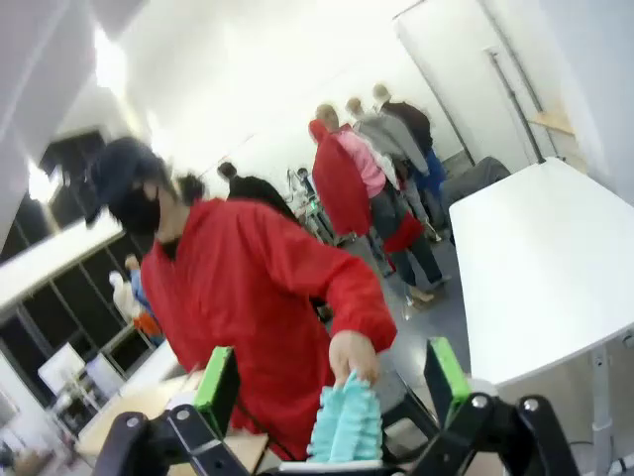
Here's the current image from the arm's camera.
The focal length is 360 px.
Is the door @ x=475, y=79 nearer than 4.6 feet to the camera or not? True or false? False
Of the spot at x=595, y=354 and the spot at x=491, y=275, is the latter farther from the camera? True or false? True
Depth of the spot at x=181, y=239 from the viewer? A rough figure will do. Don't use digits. Three feet
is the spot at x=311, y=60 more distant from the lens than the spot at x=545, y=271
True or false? True
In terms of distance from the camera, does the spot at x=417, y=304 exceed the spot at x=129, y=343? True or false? False
